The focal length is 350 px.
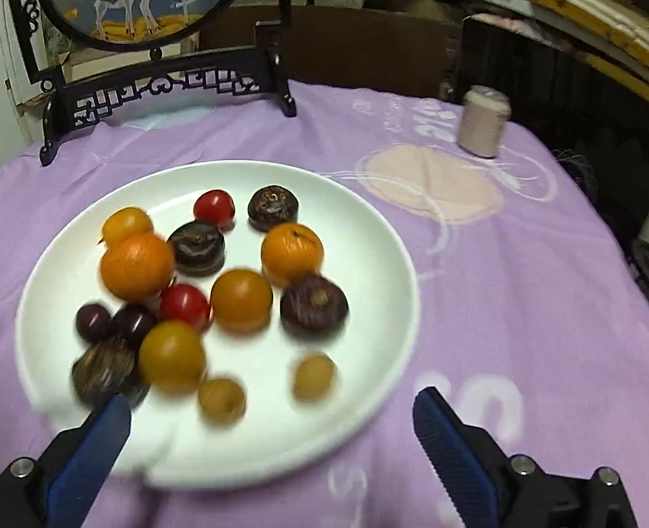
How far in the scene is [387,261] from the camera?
9.09 inches

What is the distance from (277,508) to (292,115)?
48.3cm

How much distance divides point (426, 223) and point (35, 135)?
5.148ft

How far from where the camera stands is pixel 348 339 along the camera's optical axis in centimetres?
20.5

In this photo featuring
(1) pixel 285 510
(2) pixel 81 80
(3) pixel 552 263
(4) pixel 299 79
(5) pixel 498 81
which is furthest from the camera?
(5) pixel 498 81

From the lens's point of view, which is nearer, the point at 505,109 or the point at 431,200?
the point at 431,200

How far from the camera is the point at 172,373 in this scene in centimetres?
15.6

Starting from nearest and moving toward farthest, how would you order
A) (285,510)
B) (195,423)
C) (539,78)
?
(285,510)
(195,423)
(539,78)

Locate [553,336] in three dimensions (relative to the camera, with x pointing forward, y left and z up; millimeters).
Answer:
(224, -177, -50)

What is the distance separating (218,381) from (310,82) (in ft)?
3.746

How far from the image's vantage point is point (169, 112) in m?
0.496

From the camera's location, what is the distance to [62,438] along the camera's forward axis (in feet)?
0.212

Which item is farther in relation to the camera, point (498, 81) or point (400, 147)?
point (498, 81)

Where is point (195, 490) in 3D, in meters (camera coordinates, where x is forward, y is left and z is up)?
(0.140, 0.061, -0.112)

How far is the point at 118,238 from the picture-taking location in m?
0.219

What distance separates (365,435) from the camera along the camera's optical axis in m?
0.172

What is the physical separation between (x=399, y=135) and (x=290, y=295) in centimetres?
34.4

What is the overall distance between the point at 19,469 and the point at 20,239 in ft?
1.019

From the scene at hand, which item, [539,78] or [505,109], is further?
[539,78]

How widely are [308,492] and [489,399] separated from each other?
0.121 meters

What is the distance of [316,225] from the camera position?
274 mm

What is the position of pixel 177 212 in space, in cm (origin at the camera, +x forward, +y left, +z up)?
(27.6, 12.2, 4.5)

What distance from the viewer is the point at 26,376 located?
0.132m
